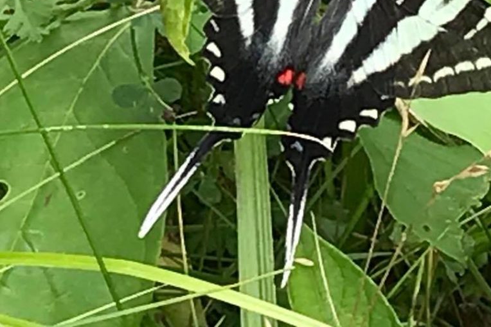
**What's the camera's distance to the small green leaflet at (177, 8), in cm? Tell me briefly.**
The camera sees the small green leaflet at (177, 8) at a depth of 29.2 centimeters.

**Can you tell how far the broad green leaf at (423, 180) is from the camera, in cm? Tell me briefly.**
The broad green leaf at (423, 180) appears at a camera distance of 30.9 centimeters.

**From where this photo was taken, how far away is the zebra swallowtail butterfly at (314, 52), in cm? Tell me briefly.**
The estimated depth of the zebra swallowtail butterfly at (314, 52) from the camera is 29.5 centimeters.

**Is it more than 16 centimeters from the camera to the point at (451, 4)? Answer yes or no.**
Yes

